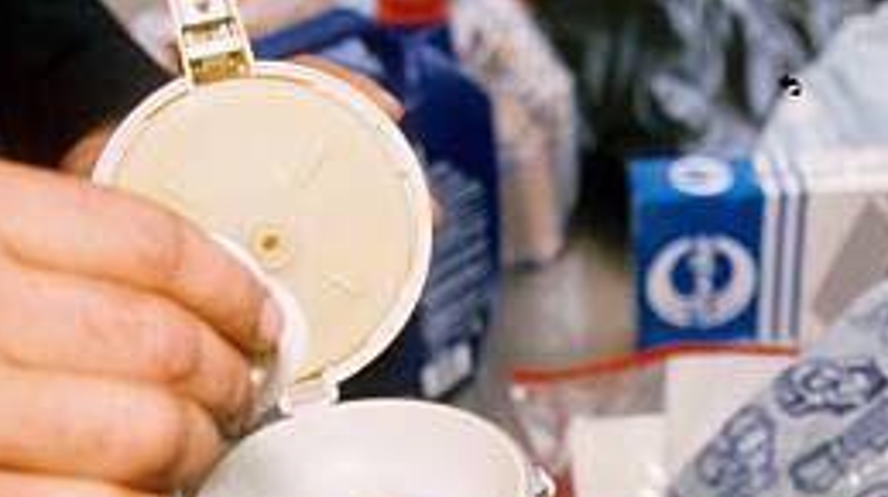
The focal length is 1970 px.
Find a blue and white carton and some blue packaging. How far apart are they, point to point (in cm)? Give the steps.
Blue and white carton: at (797, 234), depth ≈ 97.3 cm
Blue packaging: at (454, 190), depth ≈ 104.7 cm
Difference in the image plane ≈ 18.2 cm
Depth difference = 104.7 - 97.3 = 7.4 cm
Distance = sqrt(difference in the image plane^2 + depth difference^2) = sqrt(18.2^2 + 7.4^2) = 19.6 cm
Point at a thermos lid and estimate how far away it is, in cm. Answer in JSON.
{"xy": [279, 166], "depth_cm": 64.1}
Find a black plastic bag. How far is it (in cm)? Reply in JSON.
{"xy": [694, 35], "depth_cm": 123.6}
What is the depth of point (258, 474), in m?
0.66
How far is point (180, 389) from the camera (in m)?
0.54
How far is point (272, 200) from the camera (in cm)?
64.1
